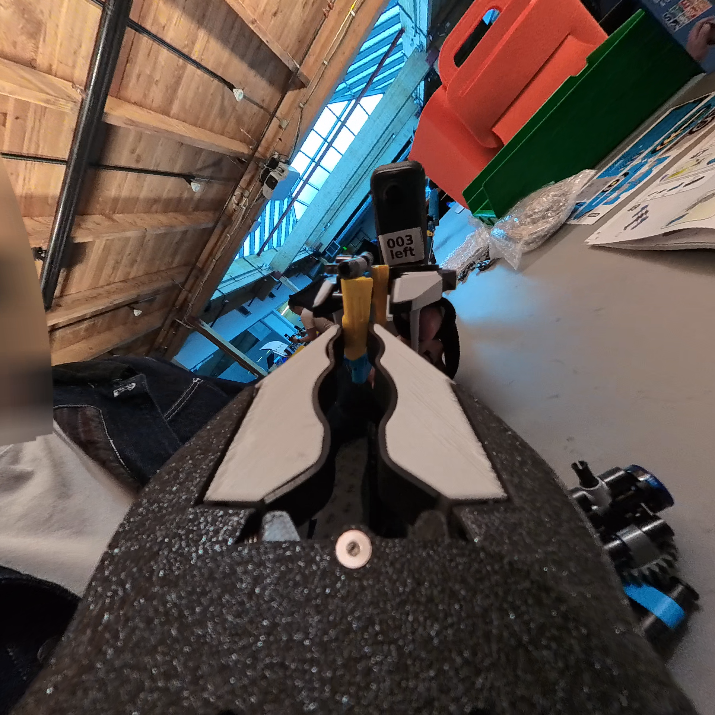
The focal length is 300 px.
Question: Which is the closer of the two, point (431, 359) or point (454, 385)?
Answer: point (454, 385)

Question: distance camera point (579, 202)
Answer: 39.5 cm

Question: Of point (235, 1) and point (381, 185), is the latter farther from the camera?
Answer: no

